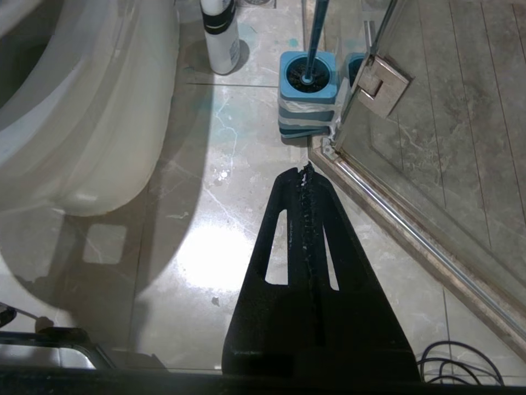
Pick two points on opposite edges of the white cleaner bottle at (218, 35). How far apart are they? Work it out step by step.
Actual size ≈ 7.0 cm
Edge pixels: (205, 37), (238, 34)
Size in pixels = √((238 − 205)² + (37 − 34)²) = 33 px
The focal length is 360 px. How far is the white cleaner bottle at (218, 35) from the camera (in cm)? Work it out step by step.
Depth = focal length × actual size / size in pixels = 360 × 7.0 / 33 = 76.4 cm
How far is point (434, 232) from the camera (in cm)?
63.5
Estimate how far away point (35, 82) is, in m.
0.30
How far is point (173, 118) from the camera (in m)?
0.77
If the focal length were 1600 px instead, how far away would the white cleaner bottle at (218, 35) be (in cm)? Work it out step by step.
Depth = focal length × actual size / size in pixels = 1600 × 7.0 / 33 = 339.4 cm
